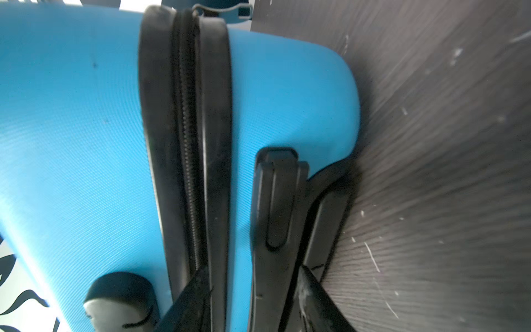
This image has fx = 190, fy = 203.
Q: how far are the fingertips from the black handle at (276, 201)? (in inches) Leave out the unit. 1.5
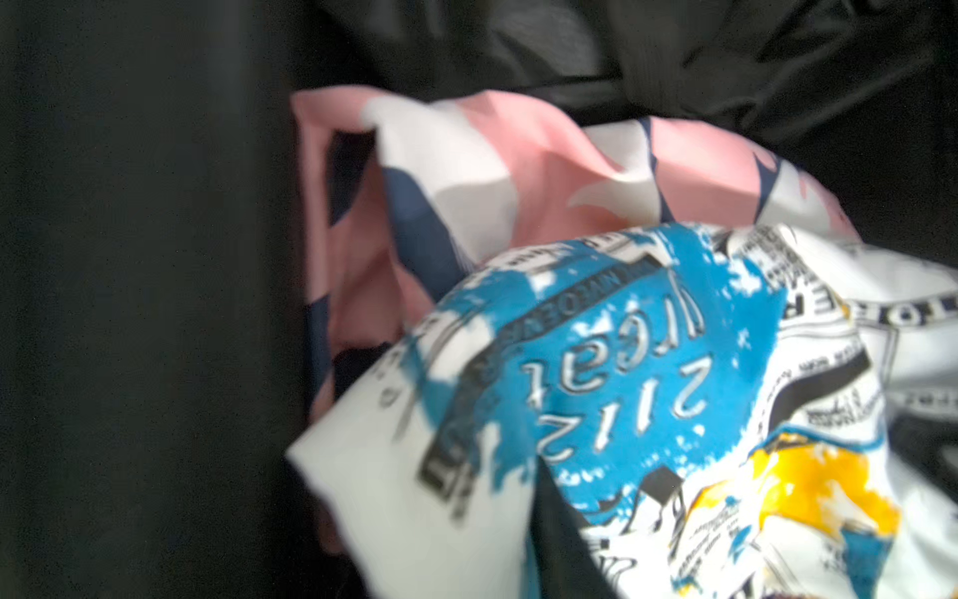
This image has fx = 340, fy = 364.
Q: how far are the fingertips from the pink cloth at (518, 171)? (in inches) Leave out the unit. 3.8
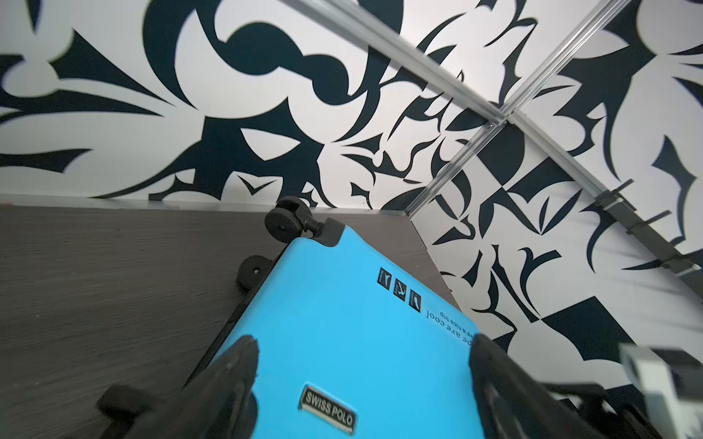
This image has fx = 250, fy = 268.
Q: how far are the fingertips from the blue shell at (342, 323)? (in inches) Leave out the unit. 7.7
